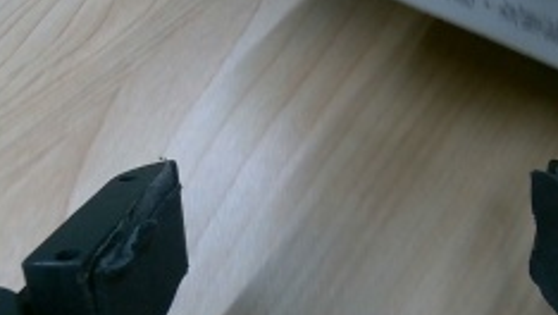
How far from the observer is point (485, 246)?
0.114m

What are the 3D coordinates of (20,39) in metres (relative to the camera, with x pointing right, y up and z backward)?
(-0.077, 0.035, -0.166)

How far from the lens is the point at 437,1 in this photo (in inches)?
3.93

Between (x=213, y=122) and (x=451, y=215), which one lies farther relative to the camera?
(x=213, y=122)

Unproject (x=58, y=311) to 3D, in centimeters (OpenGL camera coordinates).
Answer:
(-2.9, -2.0, -6.8)

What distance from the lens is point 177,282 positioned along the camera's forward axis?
0.309 ft

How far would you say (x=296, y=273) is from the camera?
0.380ft

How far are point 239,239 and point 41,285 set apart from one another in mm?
58

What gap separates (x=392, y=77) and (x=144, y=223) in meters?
0.086

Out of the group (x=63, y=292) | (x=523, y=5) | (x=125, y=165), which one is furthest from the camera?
(x=125, y=165)

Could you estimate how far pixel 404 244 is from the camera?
0.382ft

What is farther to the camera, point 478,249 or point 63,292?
point 478,249

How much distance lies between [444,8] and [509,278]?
59 mm

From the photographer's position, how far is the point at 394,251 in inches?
4.56

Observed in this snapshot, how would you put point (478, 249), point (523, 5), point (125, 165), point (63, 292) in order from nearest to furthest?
point (63, 292)
point (523, 5)
point (478, 249)
point (125, 165)

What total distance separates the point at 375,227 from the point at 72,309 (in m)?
0.071

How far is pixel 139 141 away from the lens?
140 millimetres

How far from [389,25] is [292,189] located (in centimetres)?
6.1

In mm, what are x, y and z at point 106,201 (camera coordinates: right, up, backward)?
(-28, -7, -86)

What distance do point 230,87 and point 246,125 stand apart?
0.046ft

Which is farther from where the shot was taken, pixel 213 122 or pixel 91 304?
pixel 213 122

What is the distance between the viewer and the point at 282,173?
13.0 centimetres

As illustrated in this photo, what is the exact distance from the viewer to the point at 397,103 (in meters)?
0.138
